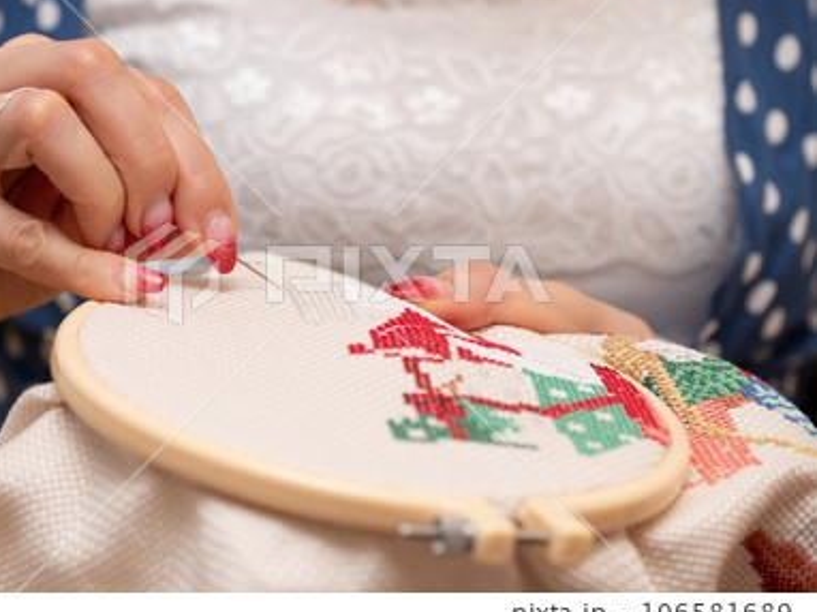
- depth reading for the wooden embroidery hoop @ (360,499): 41.8 centimeters.
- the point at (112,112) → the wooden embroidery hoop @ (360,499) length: 20.7 centimeters.
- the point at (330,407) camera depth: 46.1 centimeters.
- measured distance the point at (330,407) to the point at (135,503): 7.1 centimeters.
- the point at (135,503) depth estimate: 44.5 centimeters.
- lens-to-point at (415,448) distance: 44.6 centimeters.
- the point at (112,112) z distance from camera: 54.5 centimeters.
